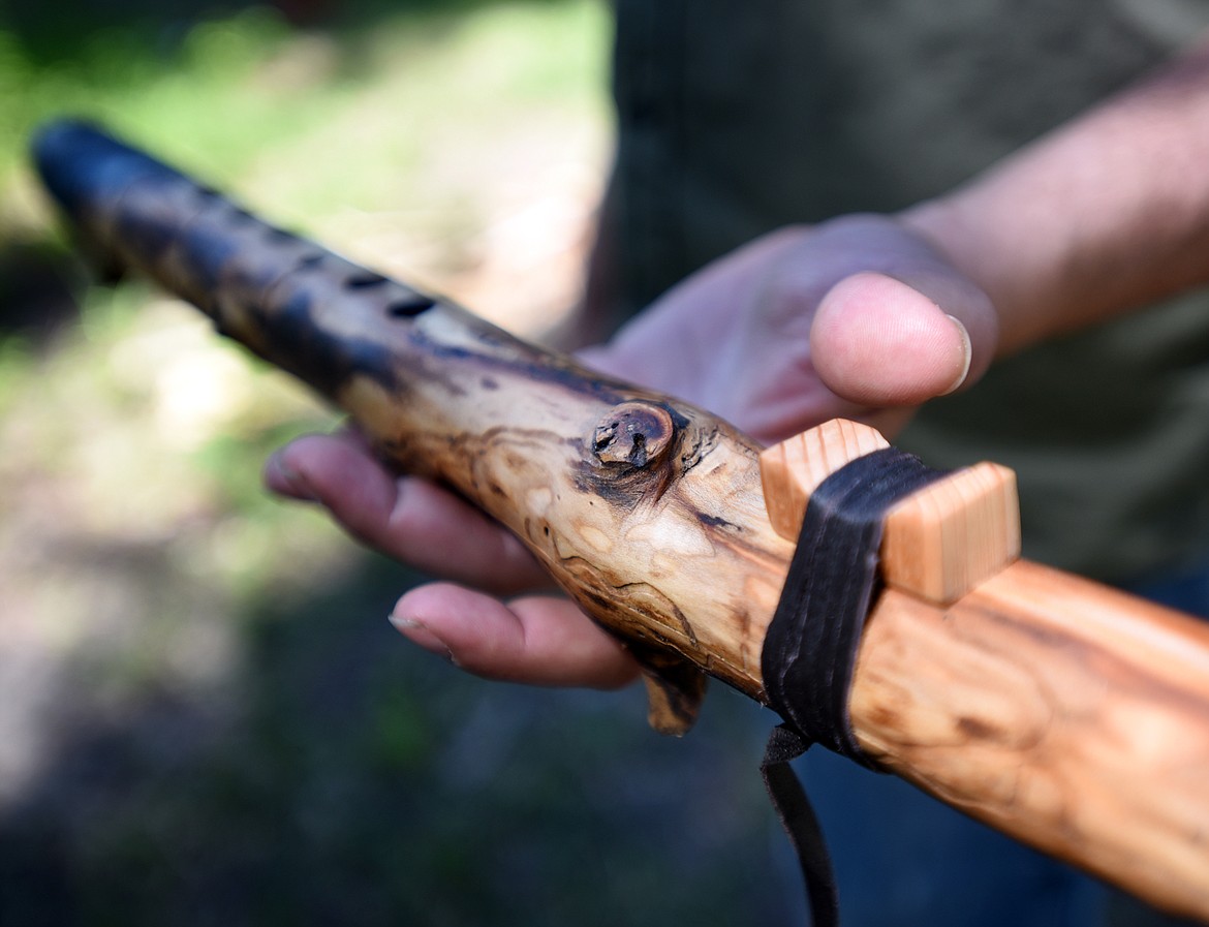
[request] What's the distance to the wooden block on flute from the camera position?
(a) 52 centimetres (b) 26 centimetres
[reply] b
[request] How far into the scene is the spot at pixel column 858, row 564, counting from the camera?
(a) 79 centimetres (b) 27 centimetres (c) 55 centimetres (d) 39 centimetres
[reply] b
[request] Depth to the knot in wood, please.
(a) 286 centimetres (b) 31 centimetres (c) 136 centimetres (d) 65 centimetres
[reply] b
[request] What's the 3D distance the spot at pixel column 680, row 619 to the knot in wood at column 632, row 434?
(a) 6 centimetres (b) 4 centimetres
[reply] b
